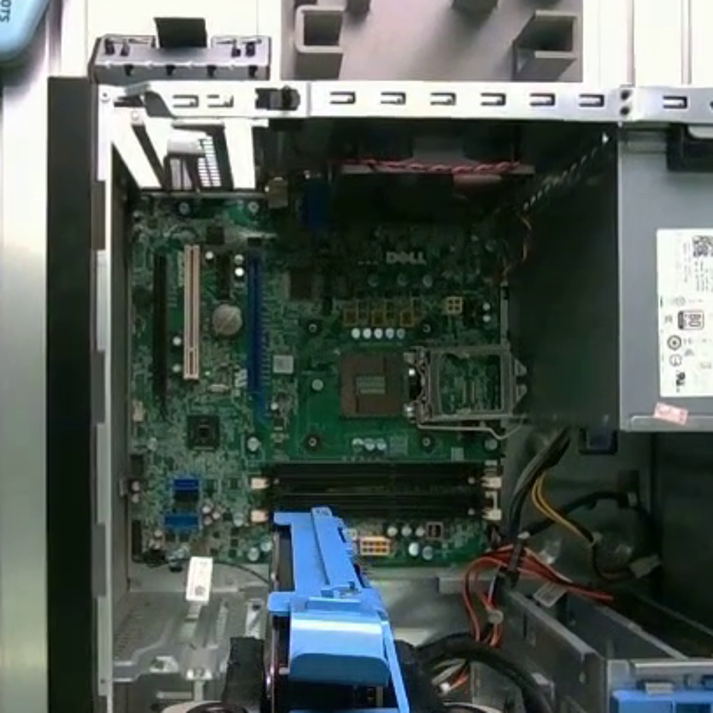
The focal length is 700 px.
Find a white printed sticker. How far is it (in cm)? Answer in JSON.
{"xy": [701, 264], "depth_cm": 31.9}
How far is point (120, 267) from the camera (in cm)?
37.9
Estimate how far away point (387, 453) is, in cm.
45.6
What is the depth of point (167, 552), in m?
0.453
